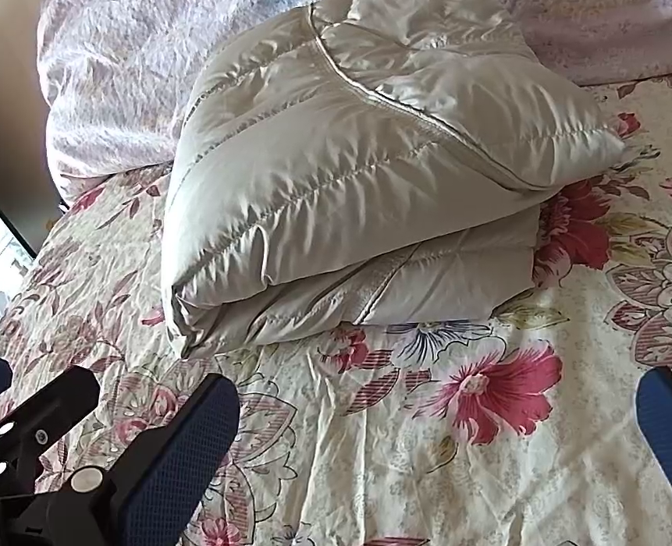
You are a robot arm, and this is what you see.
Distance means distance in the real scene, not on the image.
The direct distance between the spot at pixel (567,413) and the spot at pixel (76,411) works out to 22 cm.
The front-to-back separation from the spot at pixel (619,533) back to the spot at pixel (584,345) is 7 cm.
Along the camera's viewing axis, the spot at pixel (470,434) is 23 cm out.
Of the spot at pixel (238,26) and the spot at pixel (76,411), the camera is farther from the spot at pixel (238,26).
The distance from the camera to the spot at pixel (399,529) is 21 cm.
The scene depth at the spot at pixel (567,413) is 21 cm.
